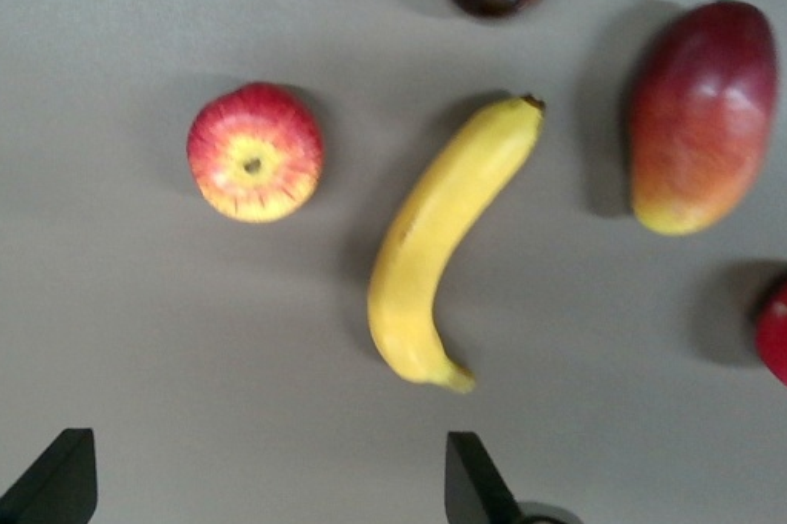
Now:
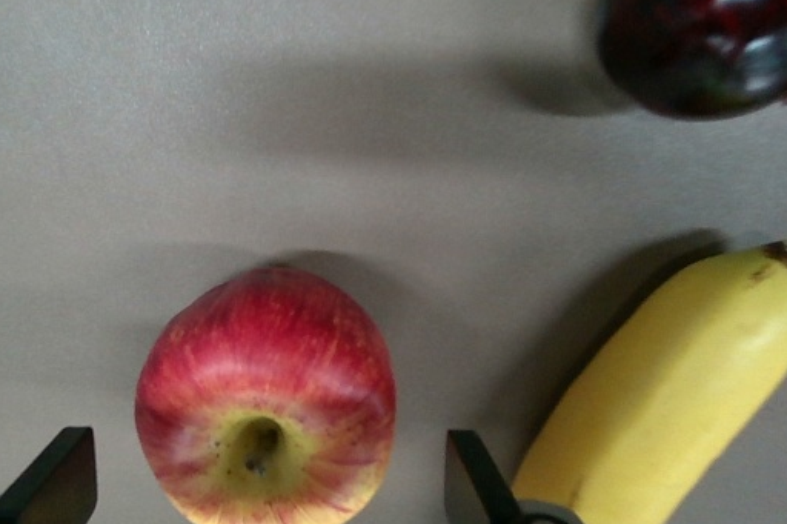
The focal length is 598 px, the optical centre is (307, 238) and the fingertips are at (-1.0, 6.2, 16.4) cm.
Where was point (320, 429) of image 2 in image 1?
[284, 150]
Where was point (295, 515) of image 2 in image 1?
[268, 196]
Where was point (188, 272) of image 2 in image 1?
[207, 89]
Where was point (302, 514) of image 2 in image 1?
[271, 195]
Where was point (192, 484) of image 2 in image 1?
[216, 178]
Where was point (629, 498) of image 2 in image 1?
[439, 219]
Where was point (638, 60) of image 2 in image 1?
out of view
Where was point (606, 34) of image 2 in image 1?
out of view
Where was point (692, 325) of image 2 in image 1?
[478, 130]
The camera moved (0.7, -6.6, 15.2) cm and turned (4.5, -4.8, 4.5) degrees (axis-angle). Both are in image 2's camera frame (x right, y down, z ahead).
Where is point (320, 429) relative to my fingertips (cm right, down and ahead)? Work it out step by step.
Same point in image 1: (284, 150)
Lens distortion: small
With the camera's turn undone = (284, 150) rotated by (-4.5, 4.8, -4.5) degrees = (329, 198)
Shift in y = 198 − 429 = -231 px
Pixels from centre = 198 − 238 = -40 px
Depth = (focal length × move down − pixels from centre × move ahead) ÷ shift = (598 × (-6.6) − (-40) × 15.2) ÷ (-231) = (-3946.8 − (-608)) ÷ (-231) = -3338.8 ÷ (-231) = 14.5 cm
Right of the camera = (x − centre x) × depth ÷ focal length = (320 − 307) × 14.5 ÷ 598 = 0.3 cm
Down from the camera = (y − centre y) × depth ÷ focal length = (429 − 238) × 14.5 ÷ 598 = 4.6 cm
From the fingertips = (right, down, depth) − fingertips = (0.3, 4.6, 14.5) − (-1.0, 6.2, 16.4) = (1.3, -1.6, -1.9) cm
Between the fingers? maybe
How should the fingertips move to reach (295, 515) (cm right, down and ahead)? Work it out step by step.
Same point in image 1: (268, 196)
Lens distortion: small
With the camera's turn undone = (268, 196) rotated by (-4.5, 4.8, -4.5) degrees = (317, 244)
Shift in y = 244 − 515 = -271 px
Pixels from centre = 244 − 238 = 6 px
Depth = (focal length × move down − pixels from centre × move ahead) ÷ shift = (598 × (-6.6) − 6 × 15.2) ÷ (-271) = (-3946.8 − 91.2) ÷ (-271) = -4038 ÷ (-271) = 14.9 cm
Right of the camera = (x − centre x) × depth ÷ focal length = (295 − 307) × 14.9 ÷ 598 = -0.3 cm
Down from the camera = (y − centre y) × depth ÷ focal length = (515 − 238) × 14.9 ÷ 598 = 6.9 cm
From the fingertips = (right, down, depth) − fingertips = (-0.3, 6.9, 14.9) − (-1.0, 6.2, 16.4) = (0.7, 0.7, -1.5) cm
Between the fingers? yes
